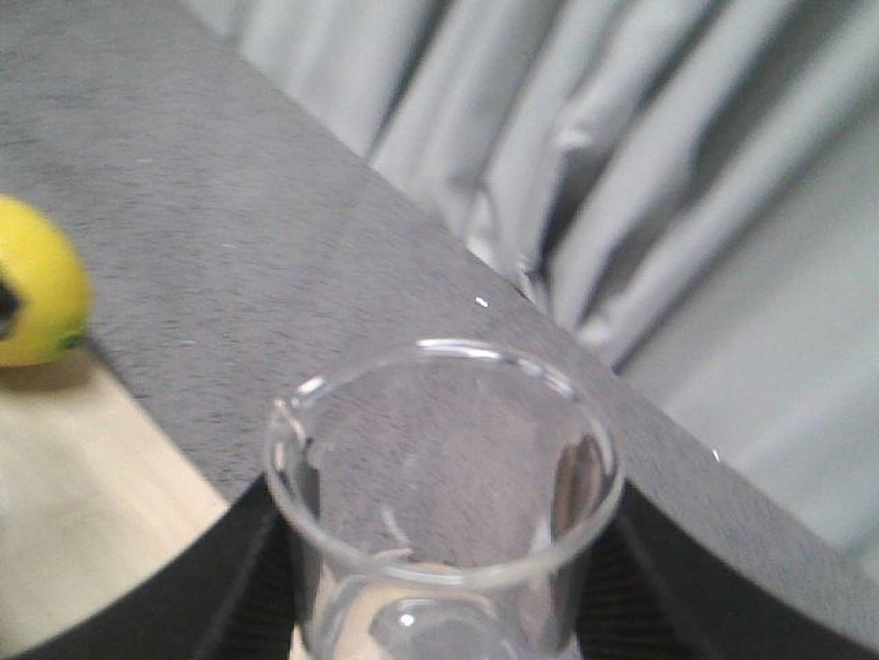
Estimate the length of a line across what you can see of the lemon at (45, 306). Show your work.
Real span ≈ 6.0 cm
Edge pixels: (45, 216), (45, 360)
Span in the image = 360 - 216 = 144 px
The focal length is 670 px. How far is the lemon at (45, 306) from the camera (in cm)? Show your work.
Distance from the camera = focal length × real span / span in the image = 670 × 6.0 / 144 = 27.9 cm
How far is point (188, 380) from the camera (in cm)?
35.7
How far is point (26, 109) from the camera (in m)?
0.460
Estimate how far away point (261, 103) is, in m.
0.609
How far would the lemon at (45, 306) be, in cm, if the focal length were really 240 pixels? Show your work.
Distance from the camera = focal length × real span / span in the image = 240 × 6.0 / 144 = 10.0 cm
